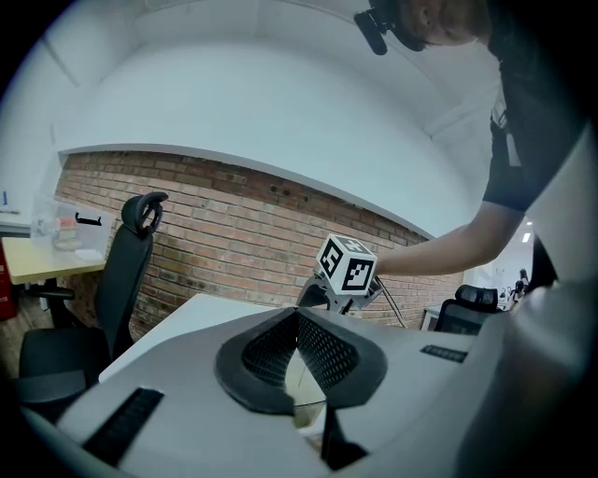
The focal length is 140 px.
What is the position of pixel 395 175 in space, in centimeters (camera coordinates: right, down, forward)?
(70.1, -46.1, 84.3)

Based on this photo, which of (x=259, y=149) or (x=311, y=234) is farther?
(x=311, y=234)

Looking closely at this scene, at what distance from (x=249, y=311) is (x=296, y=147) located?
840 mm

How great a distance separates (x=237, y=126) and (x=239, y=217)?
1.564 feet

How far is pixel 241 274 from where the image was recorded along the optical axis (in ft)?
2.238

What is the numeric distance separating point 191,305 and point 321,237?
28.82 inches

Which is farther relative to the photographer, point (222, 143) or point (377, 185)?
point (377, 185)

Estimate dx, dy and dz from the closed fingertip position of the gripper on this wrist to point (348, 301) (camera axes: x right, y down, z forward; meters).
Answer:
(0.087, 0.060, 0.132)

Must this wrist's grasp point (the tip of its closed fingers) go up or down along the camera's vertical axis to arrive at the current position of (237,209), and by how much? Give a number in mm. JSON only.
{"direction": "up", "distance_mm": 211}

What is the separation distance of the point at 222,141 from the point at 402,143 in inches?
53.84

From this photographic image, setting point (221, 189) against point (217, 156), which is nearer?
point (217, 156)

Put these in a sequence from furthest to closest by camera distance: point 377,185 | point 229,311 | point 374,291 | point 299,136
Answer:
1. point 377,185
2. point 299,136
3. point 229,311
4. point 374,291

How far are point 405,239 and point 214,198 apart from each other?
1402 mm

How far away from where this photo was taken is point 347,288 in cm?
20.5

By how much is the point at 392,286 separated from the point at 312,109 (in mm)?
1377

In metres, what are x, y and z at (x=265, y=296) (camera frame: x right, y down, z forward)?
(-0.170, 0.301, 0.709)

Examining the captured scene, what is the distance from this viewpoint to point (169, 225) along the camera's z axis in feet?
1.939

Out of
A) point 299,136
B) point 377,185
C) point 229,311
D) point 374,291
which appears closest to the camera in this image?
point 374,291

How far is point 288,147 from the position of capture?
0.637 meters

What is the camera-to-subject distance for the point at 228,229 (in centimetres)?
67.5

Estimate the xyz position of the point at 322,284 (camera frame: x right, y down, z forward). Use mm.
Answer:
(49, 87, 267)

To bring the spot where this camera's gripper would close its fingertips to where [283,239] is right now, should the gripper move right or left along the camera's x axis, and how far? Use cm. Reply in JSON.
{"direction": "left", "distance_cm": 8.5}

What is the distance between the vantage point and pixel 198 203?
637 mm

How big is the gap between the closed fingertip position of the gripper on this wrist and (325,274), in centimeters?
13.5

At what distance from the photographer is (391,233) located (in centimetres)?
97.4

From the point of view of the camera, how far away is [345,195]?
752mm

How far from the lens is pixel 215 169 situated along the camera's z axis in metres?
0.661
